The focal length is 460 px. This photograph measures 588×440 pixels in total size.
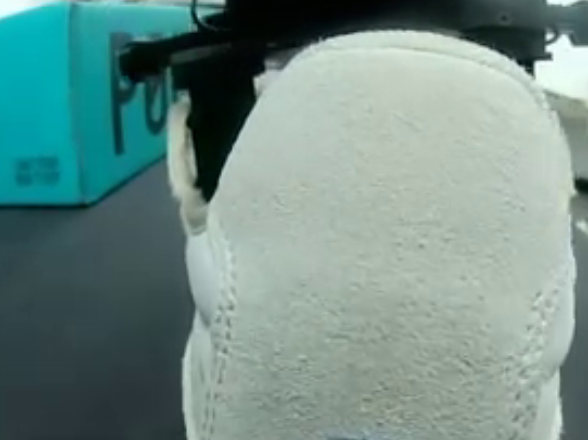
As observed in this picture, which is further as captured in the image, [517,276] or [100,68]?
[100,68]

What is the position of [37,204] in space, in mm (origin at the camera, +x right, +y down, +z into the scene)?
(-211, -20, 336)

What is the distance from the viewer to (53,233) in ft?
0.963

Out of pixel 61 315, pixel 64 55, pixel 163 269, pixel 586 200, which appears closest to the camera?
pixel 61 315

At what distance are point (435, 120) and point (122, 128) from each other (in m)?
0.354

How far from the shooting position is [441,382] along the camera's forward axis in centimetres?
6.3

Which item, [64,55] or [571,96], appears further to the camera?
[571,96]

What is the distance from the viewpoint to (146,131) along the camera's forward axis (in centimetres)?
41.7

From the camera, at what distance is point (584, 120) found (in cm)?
269.5

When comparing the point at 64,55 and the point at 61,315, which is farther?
the point at 64,55

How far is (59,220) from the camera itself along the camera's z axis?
315 mm

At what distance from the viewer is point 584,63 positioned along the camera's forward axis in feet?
8.696

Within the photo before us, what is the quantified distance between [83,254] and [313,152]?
0.232m

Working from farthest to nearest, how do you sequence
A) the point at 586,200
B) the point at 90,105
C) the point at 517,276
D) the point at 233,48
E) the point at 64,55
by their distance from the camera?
the point at 586,200
the point at 90,105
the point at 64,55
the point at 233,48
the point at 517,276

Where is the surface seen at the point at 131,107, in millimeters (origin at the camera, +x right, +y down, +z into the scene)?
(-145, -103, 383)

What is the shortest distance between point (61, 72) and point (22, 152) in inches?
2.96

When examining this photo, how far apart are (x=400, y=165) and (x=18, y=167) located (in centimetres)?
35.3

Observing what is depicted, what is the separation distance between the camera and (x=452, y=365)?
0.063m

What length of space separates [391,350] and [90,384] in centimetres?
14.1

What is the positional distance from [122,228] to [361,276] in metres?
0.261

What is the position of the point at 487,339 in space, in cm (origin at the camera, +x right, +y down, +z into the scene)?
(2.9, 1.8, 6.3)

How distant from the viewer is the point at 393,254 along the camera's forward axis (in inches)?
2.66

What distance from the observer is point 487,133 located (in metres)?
0.069
